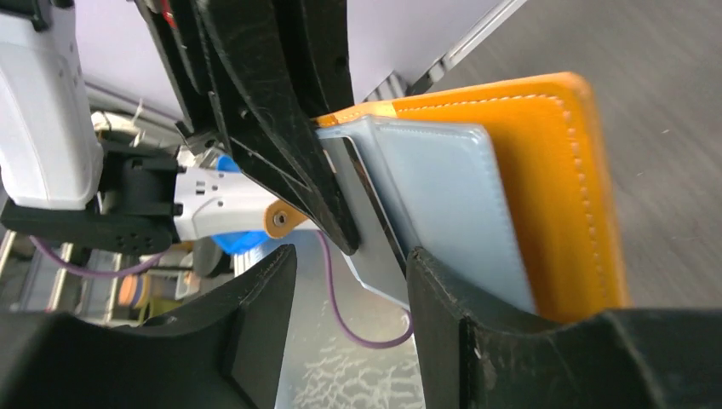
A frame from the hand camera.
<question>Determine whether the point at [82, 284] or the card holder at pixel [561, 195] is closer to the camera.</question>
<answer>card holder at pixel [561, 195]</answer>
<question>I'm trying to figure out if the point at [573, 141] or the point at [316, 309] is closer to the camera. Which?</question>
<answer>point at [573, 141]</answer>
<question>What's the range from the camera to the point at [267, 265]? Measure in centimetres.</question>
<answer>11.6</answer>
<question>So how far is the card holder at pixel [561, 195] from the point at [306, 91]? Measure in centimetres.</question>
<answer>10.2</answer>
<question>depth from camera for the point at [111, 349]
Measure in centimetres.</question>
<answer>4.2</answer>
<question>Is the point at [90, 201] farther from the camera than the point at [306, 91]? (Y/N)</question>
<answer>Y</answer>
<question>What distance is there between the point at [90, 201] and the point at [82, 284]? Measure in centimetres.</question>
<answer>373.2</answer>
